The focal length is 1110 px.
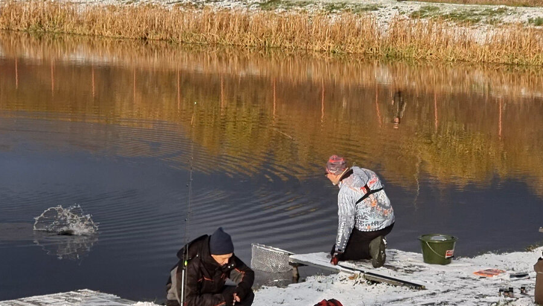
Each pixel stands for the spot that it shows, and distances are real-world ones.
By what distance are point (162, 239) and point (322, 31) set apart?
2961cm

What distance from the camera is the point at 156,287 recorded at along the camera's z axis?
1060 centimetres

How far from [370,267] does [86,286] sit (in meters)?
2.74

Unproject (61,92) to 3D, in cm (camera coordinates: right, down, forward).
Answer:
(-494, -143, 2618)

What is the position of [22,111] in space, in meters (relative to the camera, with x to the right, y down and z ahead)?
(-5.07, -0.84, 22.61)

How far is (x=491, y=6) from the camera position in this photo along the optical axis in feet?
146

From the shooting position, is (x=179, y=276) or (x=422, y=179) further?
(x=422, y=179)

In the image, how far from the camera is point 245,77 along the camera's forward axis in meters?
31.1

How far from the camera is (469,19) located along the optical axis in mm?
42100

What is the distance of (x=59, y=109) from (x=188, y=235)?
1158 centimetres

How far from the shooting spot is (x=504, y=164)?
18.9 m

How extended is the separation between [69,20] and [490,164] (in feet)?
102

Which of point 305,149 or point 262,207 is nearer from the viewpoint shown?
point 262,207

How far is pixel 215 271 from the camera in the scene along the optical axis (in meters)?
7.77

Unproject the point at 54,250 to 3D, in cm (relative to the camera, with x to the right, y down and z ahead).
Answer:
(-234, 105, 1194)

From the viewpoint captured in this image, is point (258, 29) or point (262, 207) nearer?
point (262, 207)

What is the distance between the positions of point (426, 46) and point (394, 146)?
773 inches

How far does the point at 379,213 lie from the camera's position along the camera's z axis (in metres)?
10.9

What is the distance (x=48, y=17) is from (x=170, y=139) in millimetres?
29442

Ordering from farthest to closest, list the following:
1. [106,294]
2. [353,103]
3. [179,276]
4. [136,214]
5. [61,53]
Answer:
[61,53] → [353,103] → [136,214] → [106,294] → [179,276]

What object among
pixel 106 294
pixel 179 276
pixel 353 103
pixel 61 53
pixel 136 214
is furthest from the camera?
pixel 61 53

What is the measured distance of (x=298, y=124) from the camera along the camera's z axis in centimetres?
2248

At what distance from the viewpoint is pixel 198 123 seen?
21788 mm
